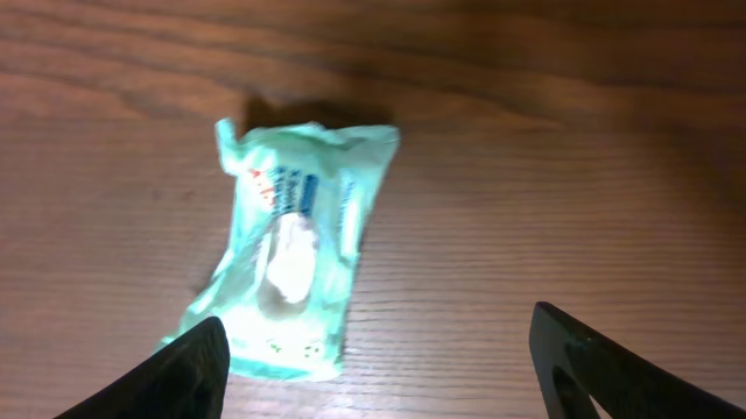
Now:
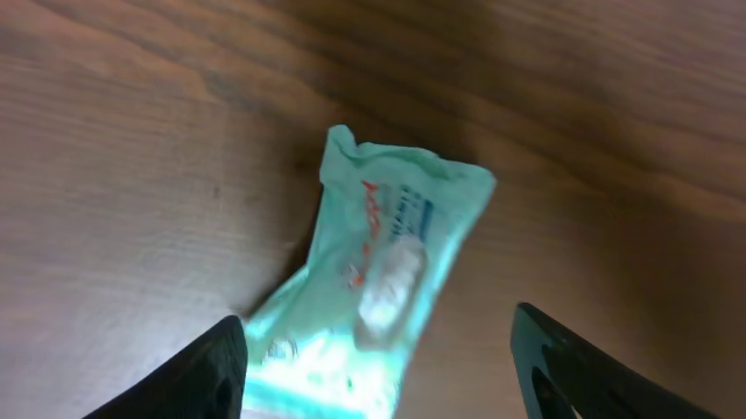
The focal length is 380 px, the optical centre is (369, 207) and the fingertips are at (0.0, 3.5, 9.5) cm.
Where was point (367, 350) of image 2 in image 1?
[282, 318]
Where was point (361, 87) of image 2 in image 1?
[259, 70]
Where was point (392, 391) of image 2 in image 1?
[322, 348]
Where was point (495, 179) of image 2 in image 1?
[402, 135]
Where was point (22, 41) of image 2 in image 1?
out of view
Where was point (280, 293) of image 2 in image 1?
[215, 274]
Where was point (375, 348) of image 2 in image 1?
[291, 315]
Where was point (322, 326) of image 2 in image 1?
[235, 300]
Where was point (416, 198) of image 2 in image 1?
[295, 176]
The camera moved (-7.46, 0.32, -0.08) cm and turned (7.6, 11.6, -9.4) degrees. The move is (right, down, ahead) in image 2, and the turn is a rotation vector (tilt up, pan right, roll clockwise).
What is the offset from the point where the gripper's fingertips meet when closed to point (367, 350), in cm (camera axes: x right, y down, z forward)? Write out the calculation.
Match in image 1: (282, 318)
Lens distortion: small
With the camera's turn undone = (282, 318) rotated by (-7.6, -11.6, 9.4) degrees = (165, 362)
Parallax in x = 165 - 367 = -202 px
Pixels from centre = 165 - 369 = -204 px
Depth = (focal length × move right - pixels from centre × move ahead) / parallax = (380 × (-7.46) - (-204) × (-0.08)) / (-202) = (-2834.8 - 16.32) / (-202) = -2851.12 / (-202) = 14.1 cm
Right of the camera = (x - centre x) × depth / focal length = (367 - 369) × 14.1 / 380 = -0.1 cm
Down from the camera = (y - centre y) × depth / focal length = (350 - 207) × 14.1 / 380 = 5.3 cm
From the fingertips = (right, down, depth) - fingertips = (-0.1, 5.3, 14.1) - (0.0, 3.5, 9.5) = (-0.1, 1.8, 4.6) cm
If I closed now, would that point be between the fingertips? no
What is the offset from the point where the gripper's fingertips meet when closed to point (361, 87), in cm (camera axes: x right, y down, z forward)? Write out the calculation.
Match in image 1: (259, 70)
Lens distortion: small
With the camera's turn undone = (259, 70) rotated by (-7.6, -11.6, 9.4) degrees = (198, 94)
Parallax in x = 198 - 361 = -163 px
Pixels from centre = 198 - 369 = -171 px
Depth = (focal length × move right - pixels from centre × move ahead) / parallax = (380 × (-7.46) - (-171) × (-0.08)) / (-163) = (-2834.8 - 13.68) / (-163) = -2848.48 / (-163) = 17.5 cm
Right of the camera = (x - centre x) × depth / focal length = (361 - 369) × 17.5 / 380 = -0.4 cm
Down from the camera = (y - centre y) × depth / focal length = (87 - 207) × 17.5 / 380 = -5.5 cm
From the fingertips = (right, down, depth) - fingertips = (-0.4, -5.5, 17.5) - (0.0, 3.5, 9.5) = (-0.4, -9.0, 8.0) cm
If I closed now, would that point be between the fingertips? no
